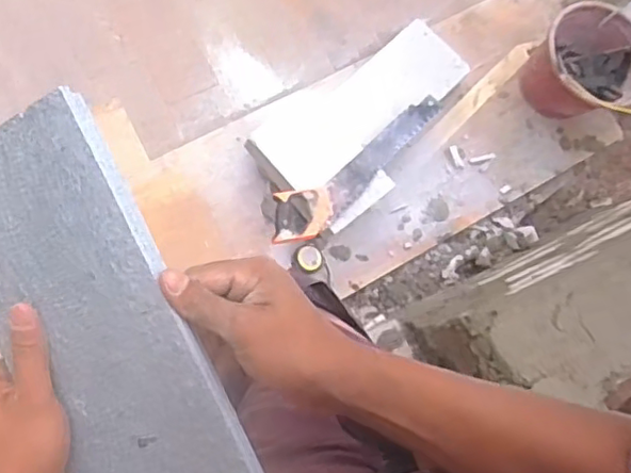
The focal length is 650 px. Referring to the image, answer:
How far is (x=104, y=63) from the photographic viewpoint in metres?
1.570

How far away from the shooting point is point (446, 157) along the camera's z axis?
5.657 ft

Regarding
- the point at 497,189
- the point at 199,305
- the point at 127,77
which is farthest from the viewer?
the point at 497,189

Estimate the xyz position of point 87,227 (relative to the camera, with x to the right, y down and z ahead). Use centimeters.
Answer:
(-14.5, -0.6, 39.6)

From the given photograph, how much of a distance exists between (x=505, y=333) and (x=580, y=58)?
3.370ft

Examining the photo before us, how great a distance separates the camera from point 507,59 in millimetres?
1876

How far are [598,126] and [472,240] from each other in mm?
493

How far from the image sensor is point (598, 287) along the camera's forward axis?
1.143 meters

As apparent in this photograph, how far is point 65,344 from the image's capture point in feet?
1.344

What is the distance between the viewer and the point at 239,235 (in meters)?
1.530

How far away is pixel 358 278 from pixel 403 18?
76.2 centimetres

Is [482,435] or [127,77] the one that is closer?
[482,435]

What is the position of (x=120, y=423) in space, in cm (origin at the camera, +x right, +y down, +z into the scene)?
(-12.7, 12.1, 41.1)

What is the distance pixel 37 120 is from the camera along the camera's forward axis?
0.392 m

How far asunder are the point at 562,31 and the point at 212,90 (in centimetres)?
92.0

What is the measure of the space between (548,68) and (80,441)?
5.623 ft

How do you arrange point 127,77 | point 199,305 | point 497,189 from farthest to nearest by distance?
1. point 497,189
2. point 127,77
3. point 199,305

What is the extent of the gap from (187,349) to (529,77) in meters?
1.660

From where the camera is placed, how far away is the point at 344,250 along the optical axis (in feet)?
5.165

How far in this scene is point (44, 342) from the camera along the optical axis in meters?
0.408

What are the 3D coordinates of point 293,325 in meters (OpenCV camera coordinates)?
(-0.016, 0.053, 0.393)
